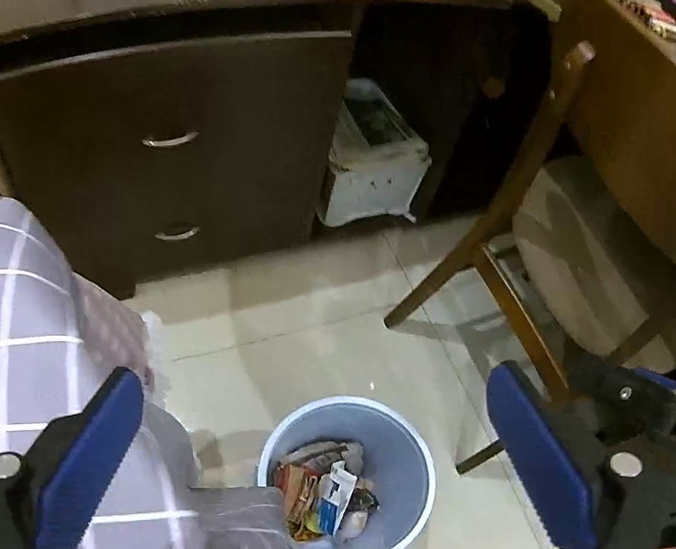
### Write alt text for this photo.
An open gripper with blue pads above a tiled floor, with a round bin of rubbish, a wooden chair and a dark cabinet with drawers in view.

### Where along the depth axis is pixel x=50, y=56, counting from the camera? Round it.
45 centimeters.

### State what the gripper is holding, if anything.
The gripper doesn't appear to be holding anything; its blue-padded jaws are wide open.

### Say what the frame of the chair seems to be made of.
Brown wood

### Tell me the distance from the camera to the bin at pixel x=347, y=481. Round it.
71 centimeters.

